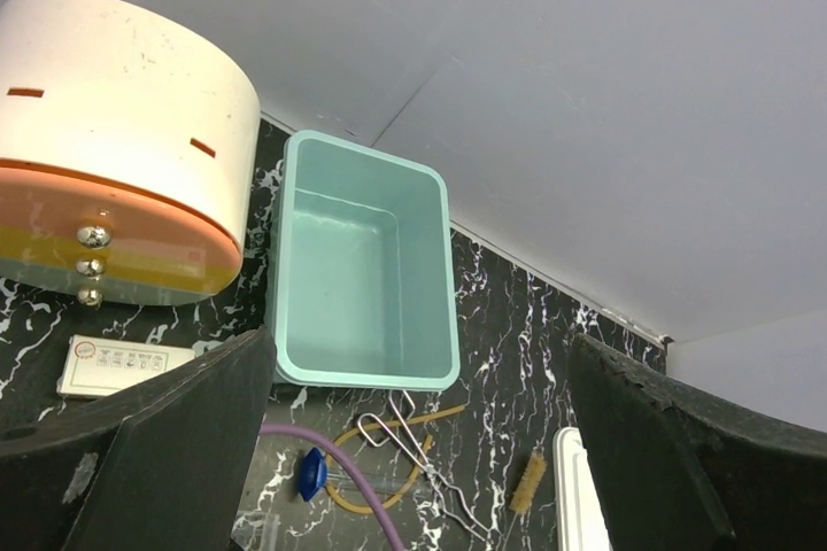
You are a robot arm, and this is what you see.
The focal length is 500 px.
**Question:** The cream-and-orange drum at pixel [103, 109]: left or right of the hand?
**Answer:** left

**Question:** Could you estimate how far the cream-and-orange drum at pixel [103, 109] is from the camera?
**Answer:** 346mm

